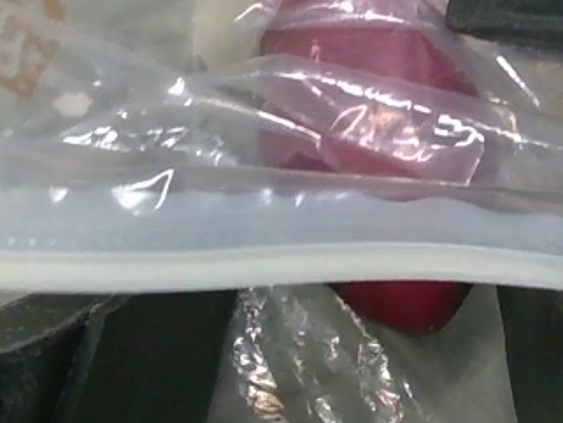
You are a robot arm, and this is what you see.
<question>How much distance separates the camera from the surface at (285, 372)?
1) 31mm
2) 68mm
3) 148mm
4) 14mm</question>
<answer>3) 148mm</answer>
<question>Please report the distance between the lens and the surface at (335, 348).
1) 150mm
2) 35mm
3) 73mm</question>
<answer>1) 150mm</answer>
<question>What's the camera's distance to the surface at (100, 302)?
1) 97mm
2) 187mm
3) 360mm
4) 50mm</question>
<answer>1) 97mm</answer>
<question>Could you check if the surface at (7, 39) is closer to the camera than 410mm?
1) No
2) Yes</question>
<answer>2) Yes</answer>
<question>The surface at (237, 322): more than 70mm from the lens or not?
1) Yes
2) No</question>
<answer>1) Yes</answer>
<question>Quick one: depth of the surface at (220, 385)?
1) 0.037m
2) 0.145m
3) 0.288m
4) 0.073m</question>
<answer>2) 0.145m</answer>
